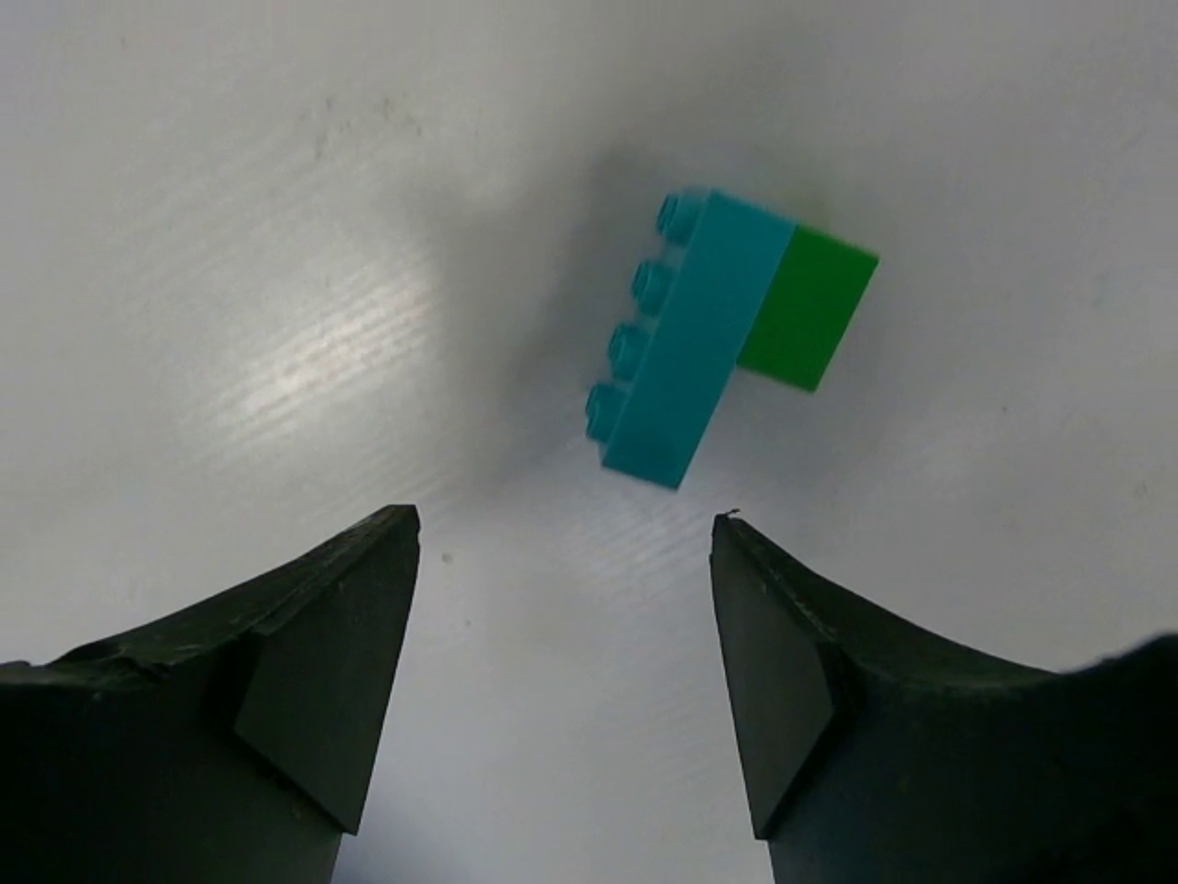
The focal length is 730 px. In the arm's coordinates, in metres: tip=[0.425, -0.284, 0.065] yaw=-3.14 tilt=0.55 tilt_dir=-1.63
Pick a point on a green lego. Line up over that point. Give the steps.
Green lego: pixel (823, 275)
Where the gripper would land: (560, 453)
Offset right in the image: about 0.055 m
Offset up in the image: about 0.051 m
Image right, in the arm's axes = (cos(yaw), sin(yaw)) = (cos(-3.14), sin(-3.14)) = (-1.000, -0.002)
Image up, in the arm's axes = (-sin(yaw), cos(yaw)) = (0.002, -1.000)
Move = offset right * image right + offset up * image up = 0.055 * (-1.000, -0.002) + 0.051 * (0.002, -1.000) = (-0.055, -0.051) m
Target = tip + move = (0.425, -0.284) + (-0.055, -0.051) = (0.370, -0.335) m
Length of the move = sqrt((-0.055)^2 + (-0.051)^2) = 0.075 m
Lined up before moving (within 0.02 m)? 0.075 >= 0.02, so no
